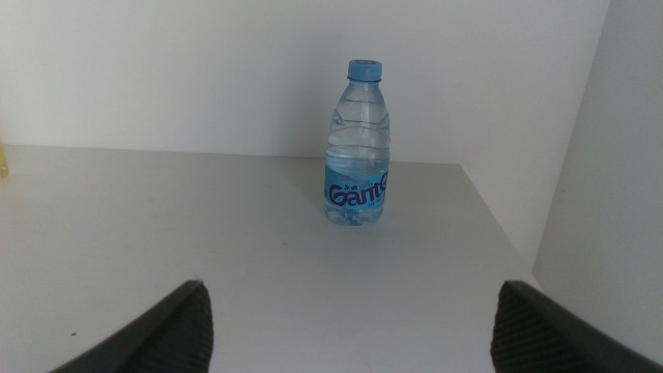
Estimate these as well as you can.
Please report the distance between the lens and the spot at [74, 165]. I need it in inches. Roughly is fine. 23 inches.
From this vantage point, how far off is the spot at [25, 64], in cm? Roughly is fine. 58 centimetres.
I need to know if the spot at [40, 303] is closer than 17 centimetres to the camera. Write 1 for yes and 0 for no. 0
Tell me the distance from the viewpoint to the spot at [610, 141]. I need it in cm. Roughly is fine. 59 centimetres.
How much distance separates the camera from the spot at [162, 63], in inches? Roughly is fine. 23 inches.
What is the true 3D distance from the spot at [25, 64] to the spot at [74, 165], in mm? 140 millimetres.
